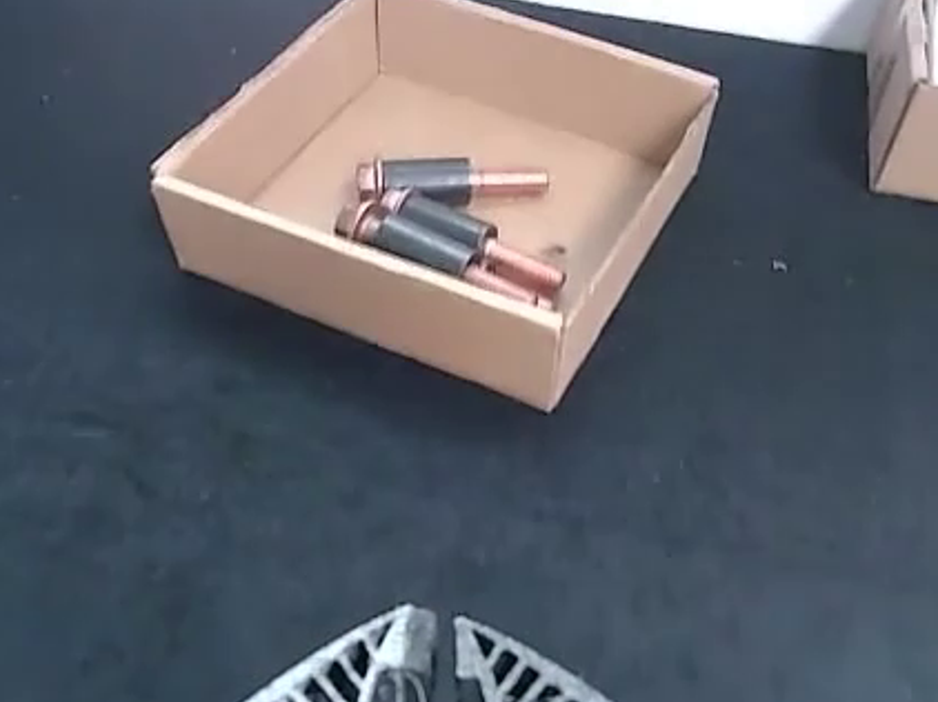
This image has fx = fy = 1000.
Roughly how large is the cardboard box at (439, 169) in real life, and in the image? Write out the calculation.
True span: about 16.1 cm
Opposite edges: (240, 92), (646, 250)
Span in pixels = sqrt((646 - 240)^2 + (250 - 92)^2) = 436 px
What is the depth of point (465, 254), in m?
0.356
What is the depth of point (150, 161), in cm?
40.9
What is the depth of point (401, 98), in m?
0.438
